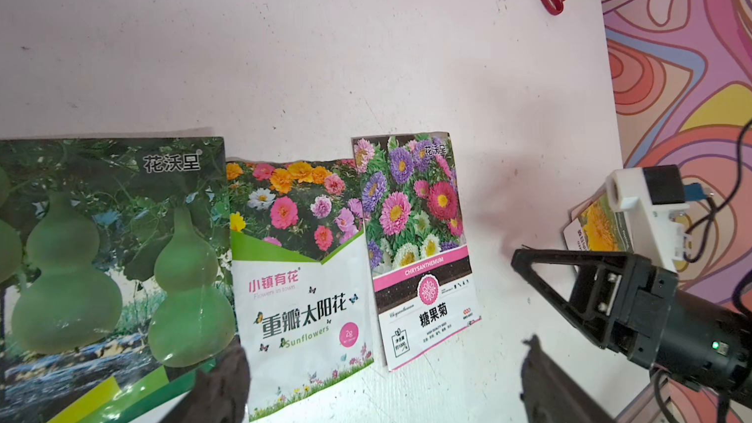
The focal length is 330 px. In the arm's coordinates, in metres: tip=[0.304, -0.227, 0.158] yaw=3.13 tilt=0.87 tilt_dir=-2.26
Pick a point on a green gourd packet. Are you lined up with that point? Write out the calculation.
Green gourd packet: pixel (72, 256)
Where the gripper would land, going straight down: (245, 297)
Gap right in the image ≈ -0.082 m
Gap up in the image ≈ 0.026 m
Image right, in the arm's axes = (cos(yaw), sin(yaw)) = (cos(3.13), sin(3.13)) = (-1.000, 0.012)
Image up, in the arm's axes = (-sin(yaw), cos(yaw)) = (-0.012, -1.000)
Move = gap right · image right + gap up · image up = -0.082 · (-1.000, 0.012) + 0.026 · (-0.012, -1.000) = (0.082, -0.027) m
Target = tip + move = (0.304, -0.227) + (0.082, -0.027) = (0.386, -0.254) m
Length of the move = √(0.082² + (-0.027)²) = 0.086 m
Lined up (within 0.02 m)? 0.086 ≥ 0.02, so no
